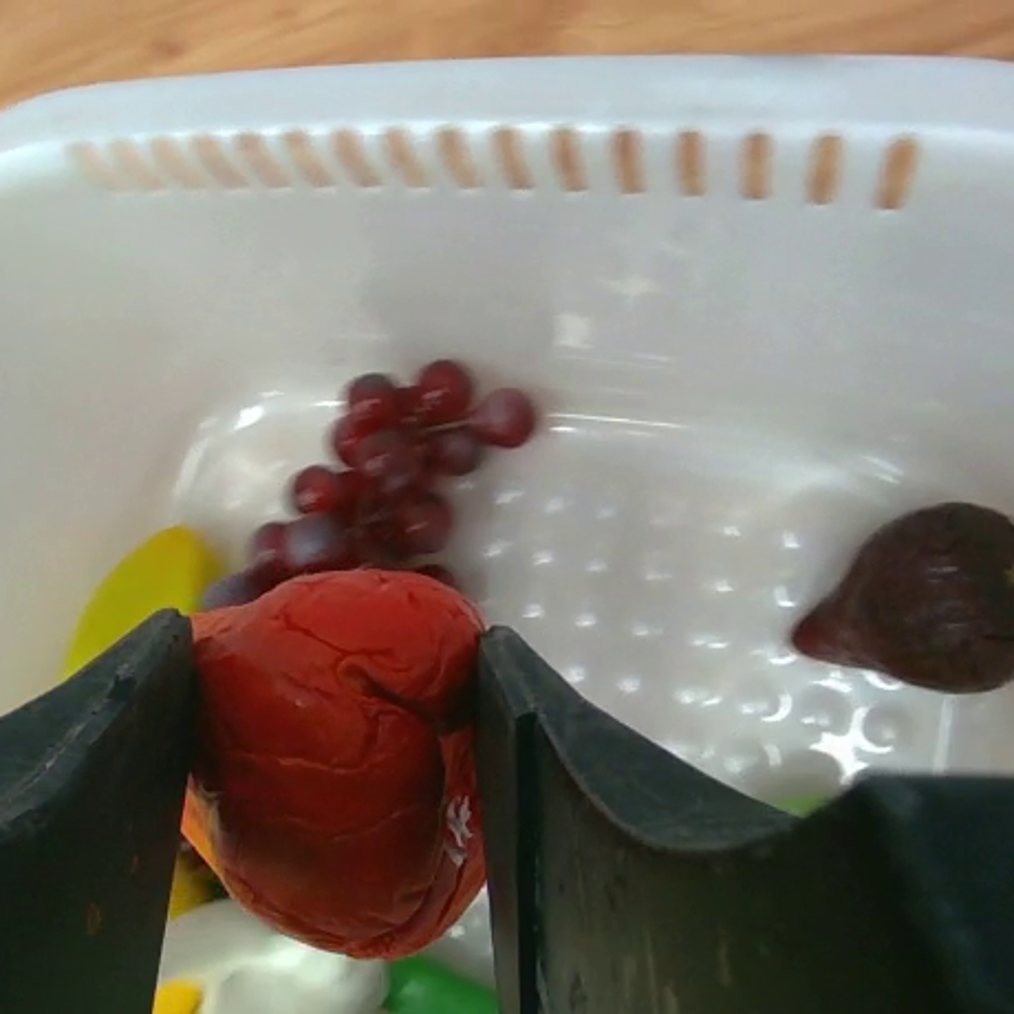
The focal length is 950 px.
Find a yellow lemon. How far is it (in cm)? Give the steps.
Pixel: (170, 567)
Opposite edges: (72, 640), (207, 549)
Apparent size = √((207 - 72)² + (640 - 549)²) = 163 px
Physical size ≈ 5.6 cm
Distance from the camera = focal length × physical size / apparent size = 950 × 5.6 / 163 = 32.6 cm
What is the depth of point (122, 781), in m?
0.103
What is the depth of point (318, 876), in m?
0.126
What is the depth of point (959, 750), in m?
0.267
